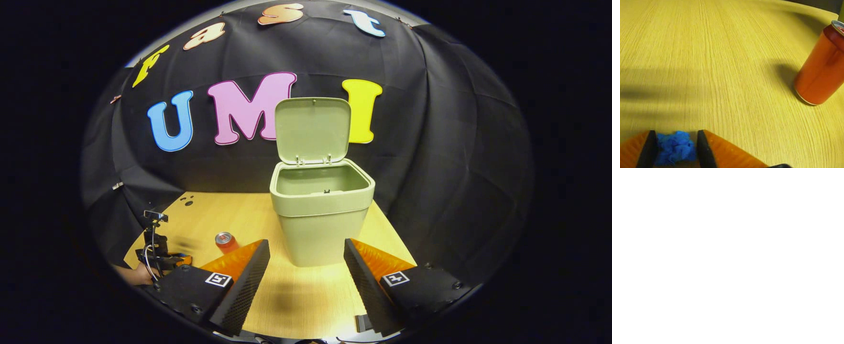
### Which is farther from the spot the photo was taken from, pixel (658, 114) or pixel (691, 53)?
pixel (691, 53)

### Estimate the true distance between pixel (663, 77) and pixel (747, 131). (Unit: centimeters)
12cm

### Is pixel (651, 47) less than 10cm away from where the picture was taken? (Y/N)
N

### quick check: pixel (663, 77) or pixel (640, 37) closer to cam?
pixel (663, 77)

### Tell me how far into the scene the wooden desktop near (680, 51) sits, measured from the camera. (Unit: centimeters)
23cm

### Pixel (787, 139) is how far from the camera? (Unit: centimeters)
17cm

